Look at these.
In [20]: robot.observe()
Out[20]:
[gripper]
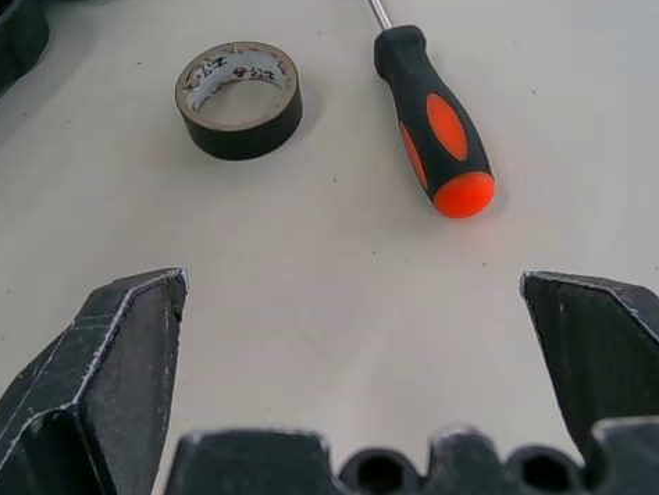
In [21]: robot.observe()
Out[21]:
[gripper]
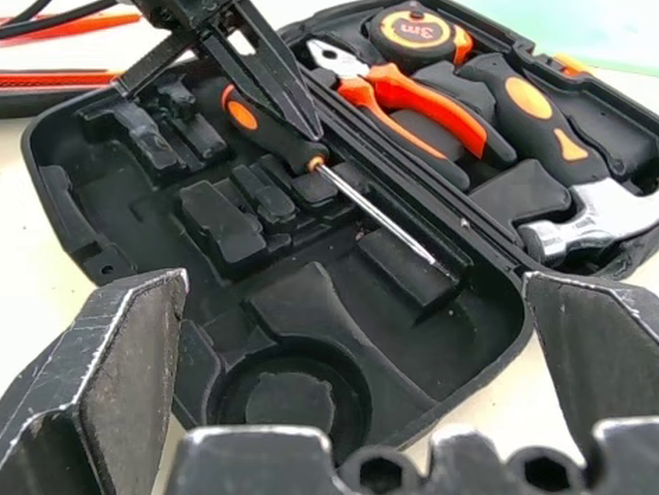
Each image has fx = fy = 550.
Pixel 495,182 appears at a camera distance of 269mm.
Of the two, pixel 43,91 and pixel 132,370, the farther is pixel 43,91.
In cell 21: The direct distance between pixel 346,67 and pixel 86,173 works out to 158mm.
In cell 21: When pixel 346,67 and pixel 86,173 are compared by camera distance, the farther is pixel 346,67.
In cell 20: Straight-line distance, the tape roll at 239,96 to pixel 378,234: 93mm.
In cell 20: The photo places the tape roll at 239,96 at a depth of 248mm.
